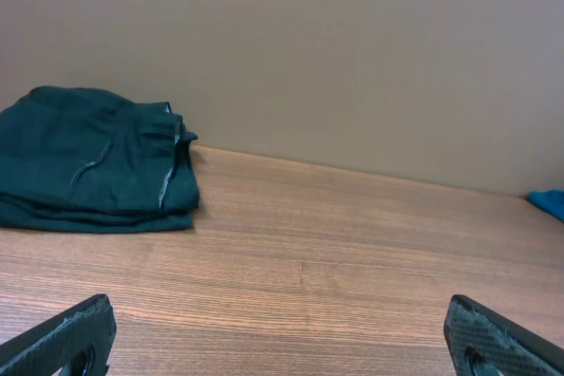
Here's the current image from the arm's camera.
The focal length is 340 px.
Determine the left-right offset of the navy garment near (74,165) from the fingertips. Use centimeters. No need to be exact. Write numbers in words.
left: twenty-five centimetres

How far does the hand need to go straight ahead to be even with the navy garment near (74,165)? Use centimeters. No need to be exact. Write numbers in words.
thirty-two centimetres

